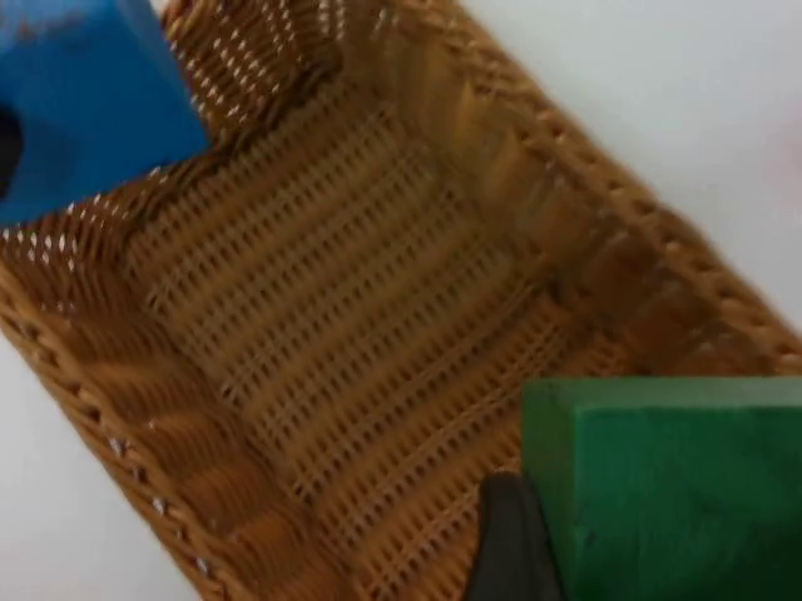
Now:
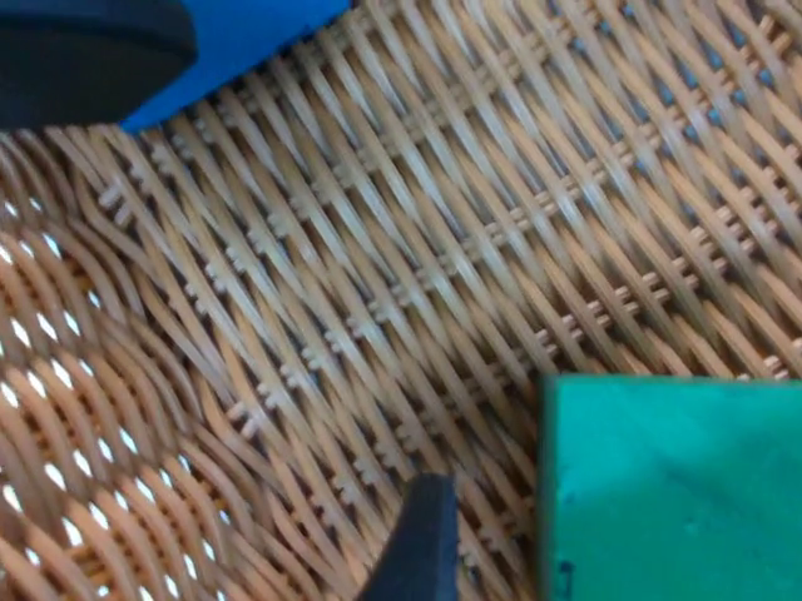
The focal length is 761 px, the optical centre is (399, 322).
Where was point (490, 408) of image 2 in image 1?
[420, 470]
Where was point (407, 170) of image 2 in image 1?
[368, 359]
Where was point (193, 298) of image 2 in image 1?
[269, 432]
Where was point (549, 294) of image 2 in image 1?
[442, 411]
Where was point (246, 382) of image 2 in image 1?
[299, 470]
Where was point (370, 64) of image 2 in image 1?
[346, 311]
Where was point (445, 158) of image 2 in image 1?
[386, 351]
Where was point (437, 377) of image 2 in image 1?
[393, 457]
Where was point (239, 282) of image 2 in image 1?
[292, 421]
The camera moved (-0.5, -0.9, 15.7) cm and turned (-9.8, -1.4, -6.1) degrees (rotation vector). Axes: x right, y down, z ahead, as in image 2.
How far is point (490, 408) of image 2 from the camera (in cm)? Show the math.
Match in image 1: (420, 470)
Lens distortion: small
With the camera's turn undone = (420, 470) rotated by (9.8, 1.4, 6.1) degrees = (429, 341)
Parallax in y = 341 - 408 = -67 px
Pixels from centre = 341 - 322 = 19 px
Depth = (focal length * move down - pixels from centre * move ahead) / parallax = (761 * (-0.9) - 19 * 15.7) / (-67) = (-684.9 - 298.3) / (-67) = -983.2 / (-67) = 14.7 cm
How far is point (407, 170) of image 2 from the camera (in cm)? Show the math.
Match in image 1: (368, 359)
Lens distortion: small
With the camera's turn undone = (368, 359) rotated by (9.8, 1.4, 6.1) degrees = (390, 226)
Parallax in y = 226 - 170 = 56 px
Pixels from centre = 226 - 322 = -96 px
Depth = (focal length * move down - pixels from centre * move ahead) / parallax = (761 * (-0.9) - (-96) * 15.7) / 56 = (-684.9 - (-1507.2)) / 56 = 822.3 / 56 = 14.7 cm
